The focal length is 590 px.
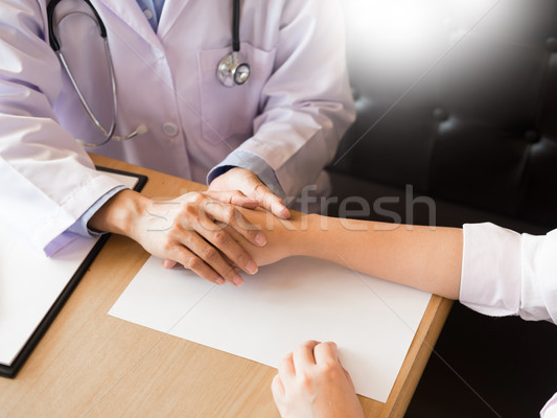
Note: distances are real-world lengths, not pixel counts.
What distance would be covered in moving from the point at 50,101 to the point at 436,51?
75 cm

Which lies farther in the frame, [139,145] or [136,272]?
[139,145]

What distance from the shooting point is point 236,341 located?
0.74 meters

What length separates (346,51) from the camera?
1298 mm

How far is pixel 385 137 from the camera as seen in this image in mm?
1377

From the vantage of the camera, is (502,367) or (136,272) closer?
(136,272)

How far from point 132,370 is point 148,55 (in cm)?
57

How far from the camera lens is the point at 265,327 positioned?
29.8 inches

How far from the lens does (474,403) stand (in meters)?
0.97

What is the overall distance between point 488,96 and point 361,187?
391 millimetres

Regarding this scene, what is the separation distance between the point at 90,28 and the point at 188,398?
66 centimetres

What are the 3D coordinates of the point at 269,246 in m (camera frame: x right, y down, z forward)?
(-0.01, 0.05, 0.84)

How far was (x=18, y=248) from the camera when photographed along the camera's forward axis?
856mm

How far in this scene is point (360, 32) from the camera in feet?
4.14

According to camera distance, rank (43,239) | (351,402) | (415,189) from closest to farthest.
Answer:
(351,402) → (43,239) → (415,189)

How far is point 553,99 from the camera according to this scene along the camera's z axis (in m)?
1.12

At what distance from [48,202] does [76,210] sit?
46mm

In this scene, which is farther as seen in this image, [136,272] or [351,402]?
[136,272]

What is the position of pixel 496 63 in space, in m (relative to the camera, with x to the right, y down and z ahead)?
(0.43, -0.28, 1.14)

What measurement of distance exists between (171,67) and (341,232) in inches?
17.6

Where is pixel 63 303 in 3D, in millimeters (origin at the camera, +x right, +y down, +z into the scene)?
(-286, 126, 788)

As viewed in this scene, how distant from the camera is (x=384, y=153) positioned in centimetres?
141

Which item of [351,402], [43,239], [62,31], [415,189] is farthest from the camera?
[415,189]
